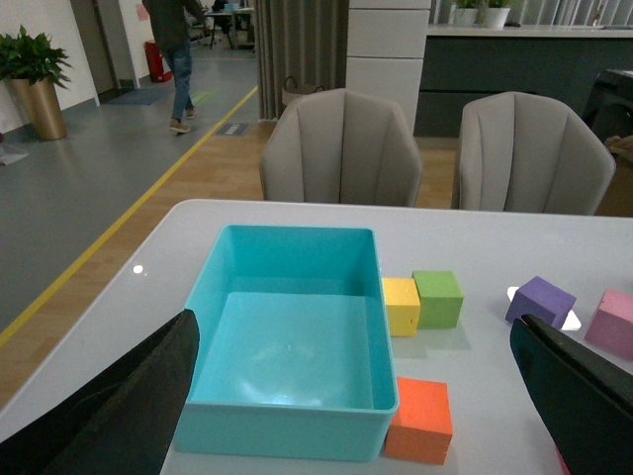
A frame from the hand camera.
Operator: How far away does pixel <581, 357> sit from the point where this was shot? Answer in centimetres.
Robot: 7.9 centimetres
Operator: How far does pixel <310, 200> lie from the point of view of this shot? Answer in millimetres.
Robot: 1018 millimetres
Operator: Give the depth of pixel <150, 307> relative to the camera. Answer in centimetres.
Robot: 62.2 centimetres
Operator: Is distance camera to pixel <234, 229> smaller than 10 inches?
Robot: no
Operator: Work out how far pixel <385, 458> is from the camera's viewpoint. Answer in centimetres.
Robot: 41.8 centimetres
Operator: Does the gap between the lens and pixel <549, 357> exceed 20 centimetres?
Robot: no
